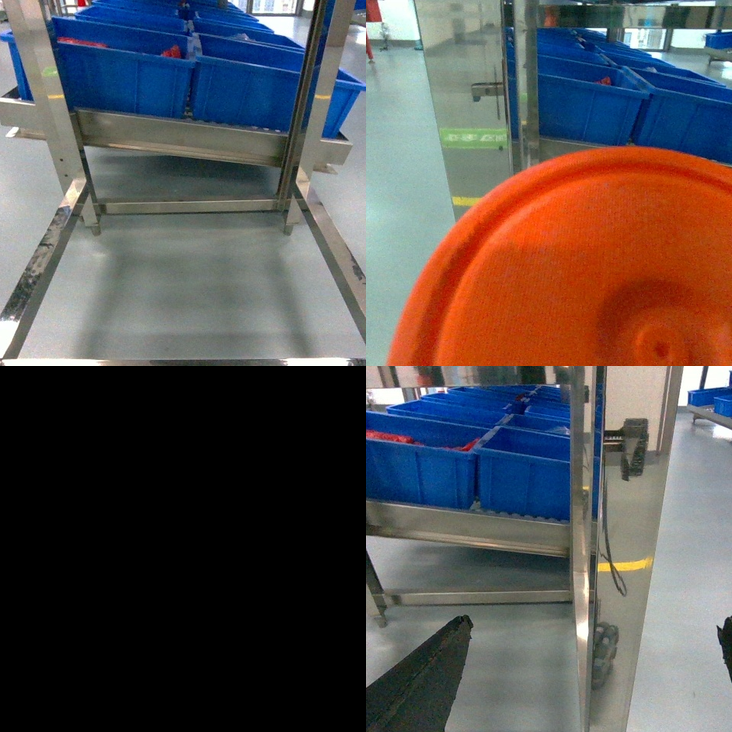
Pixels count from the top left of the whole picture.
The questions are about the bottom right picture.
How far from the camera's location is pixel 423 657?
0.081 m

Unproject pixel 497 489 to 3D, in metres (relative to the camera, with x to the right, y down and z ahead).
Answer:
(-0.143, -0.164, 0.871)

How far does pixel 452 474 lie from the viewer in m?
0.847

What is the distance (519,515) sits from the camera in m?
0.908

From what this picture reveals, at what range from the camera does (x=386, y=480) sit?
0.858 meters

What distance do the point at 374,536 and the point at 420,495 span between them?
0.172 m

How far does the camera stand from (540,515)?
91.4cm

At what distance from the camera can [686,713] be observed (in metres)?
0.656

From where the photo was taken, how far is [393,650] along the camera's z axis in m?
0.845

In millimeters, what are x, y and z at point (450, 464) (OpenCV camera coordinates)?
(-256, -223, 832)

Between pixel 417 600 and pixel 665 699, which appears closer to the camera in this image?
pixel 665 699

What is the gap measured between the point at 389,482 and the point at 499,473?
0.298m

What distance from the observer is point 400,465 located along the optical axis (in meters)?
0.835

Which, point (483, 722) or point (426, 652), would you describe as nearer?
point (426, 652)

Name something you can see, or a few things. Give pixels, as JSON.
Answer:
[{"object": "polished steel post", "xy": [623, 557]}]

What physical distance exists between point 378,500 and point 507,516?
0.341 m

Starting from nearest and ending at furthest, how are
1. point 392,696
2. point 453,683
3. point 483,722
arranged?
point 392,696 → point 453,683 → point 483,722

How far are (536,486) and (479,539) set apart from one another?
0.724 ft
